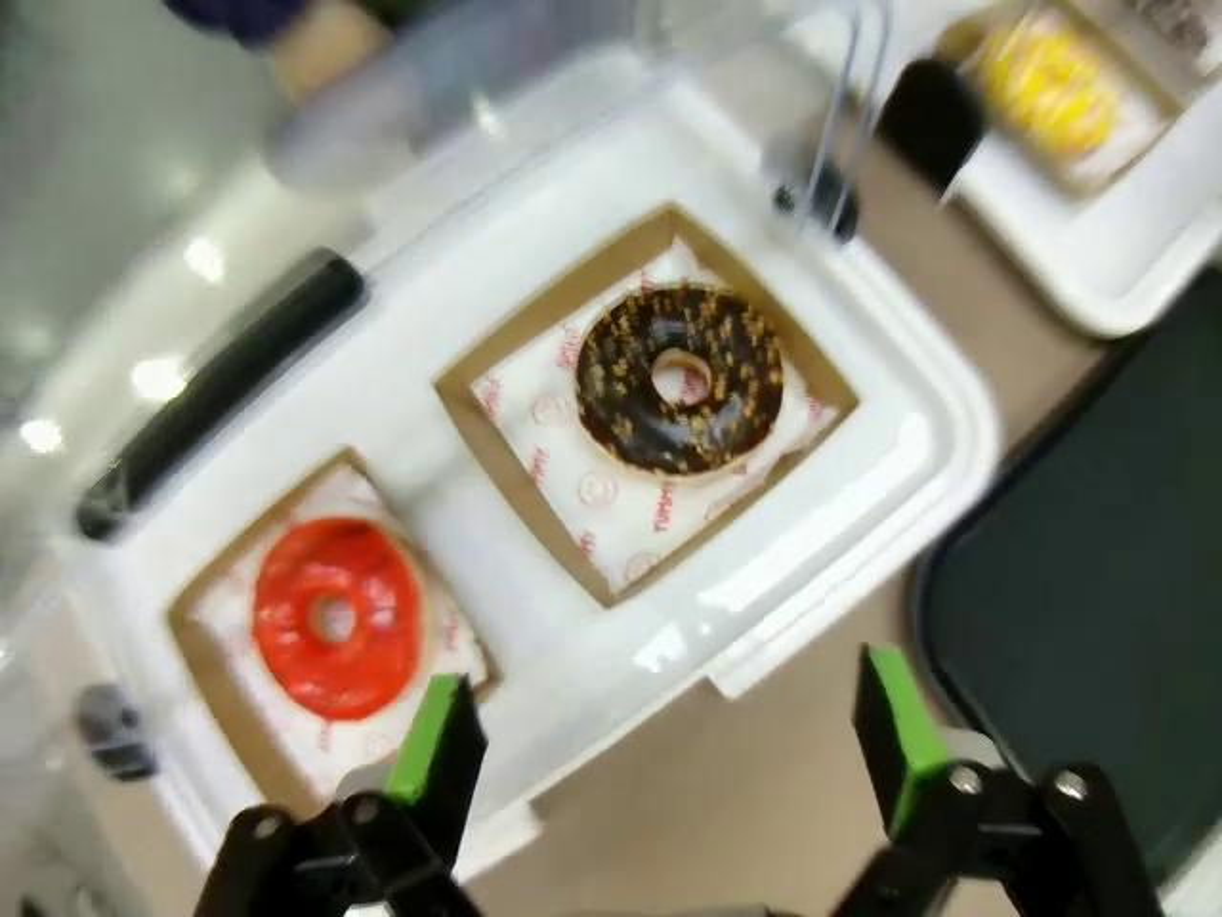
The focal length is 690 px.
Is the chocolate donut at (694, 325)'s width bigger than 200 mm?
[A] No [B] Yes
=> A
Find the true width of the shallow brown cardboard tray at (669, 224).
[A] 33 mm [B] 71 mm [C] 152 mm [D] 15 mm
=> C
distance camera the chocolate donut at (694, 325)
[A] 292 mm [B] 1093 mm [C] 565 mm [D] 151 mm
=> A
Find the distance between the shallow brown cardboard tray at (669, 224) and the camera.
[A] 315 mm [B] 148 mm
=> A
